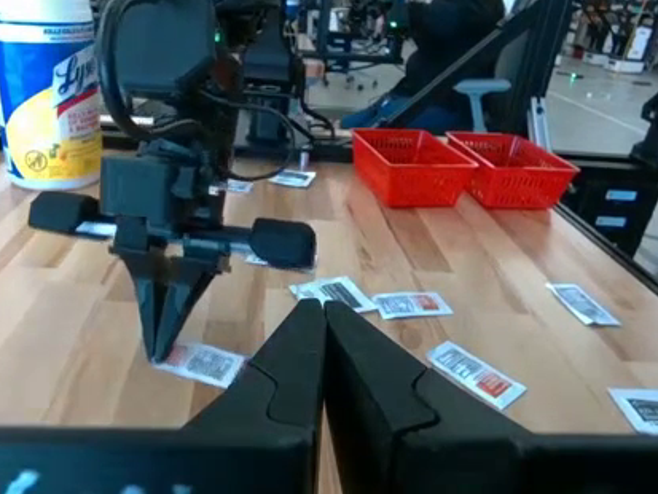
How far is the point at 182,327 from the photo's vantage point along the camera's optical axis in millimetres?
346

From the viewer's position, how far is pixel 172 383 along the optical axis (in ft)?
1.06

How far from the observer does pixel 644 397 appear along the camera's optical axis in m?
0.36

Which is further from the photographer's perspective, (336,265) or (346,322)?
(336,265)

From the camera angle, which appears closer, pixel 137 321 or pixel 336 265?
pixel 137 321

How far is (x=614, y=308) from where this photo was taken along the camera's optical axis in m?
0.47

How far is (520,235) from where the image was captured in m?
0.59

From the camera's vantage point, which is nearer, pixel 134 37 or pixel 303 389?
pixel 303 389

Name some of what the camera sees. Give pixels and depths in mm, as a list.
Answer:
- packet [199, 365]: 340 mm

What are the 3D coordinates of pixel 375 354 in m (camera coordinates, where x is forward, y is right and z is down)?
(0.080, 0.007, 0.016)

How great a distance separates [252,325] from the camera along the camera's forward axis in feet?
1.27

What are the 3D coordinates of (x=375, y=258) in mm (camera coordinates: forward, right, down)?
(501, 43, 11)

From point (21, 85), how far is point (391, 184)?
1.348 ft

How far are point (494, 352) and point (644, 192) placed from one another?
598mm

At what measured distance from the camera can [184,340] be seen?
0.36 metres

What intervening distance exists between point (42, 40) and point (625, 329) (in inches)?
23.41

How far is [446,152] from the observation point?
67.9 cm

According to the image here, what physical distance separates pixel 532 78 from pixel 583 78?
4.67 m
